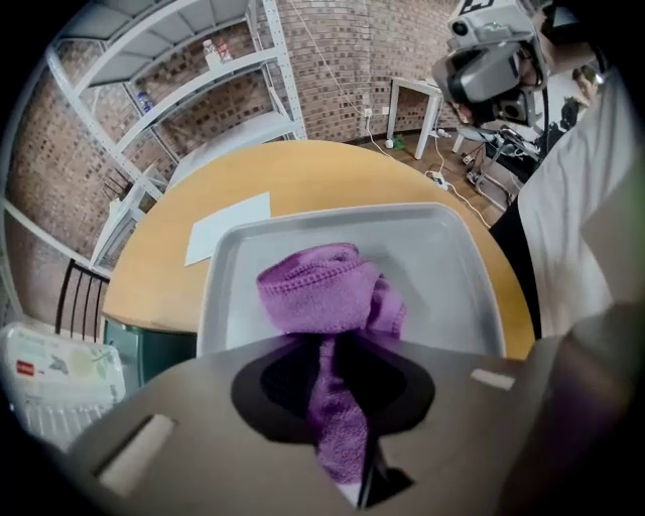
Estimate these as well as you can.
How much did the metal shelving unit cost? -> Can't tell from the photo
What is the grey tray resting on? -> A round wooden table
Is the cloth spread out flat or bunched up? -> The cloth is bunched up and partly folded over itself.
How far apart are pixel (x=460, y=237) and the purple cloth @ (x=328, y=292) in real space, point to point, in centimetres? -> 14.2
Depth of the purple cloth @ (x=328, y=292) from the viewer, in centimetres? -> 8.6
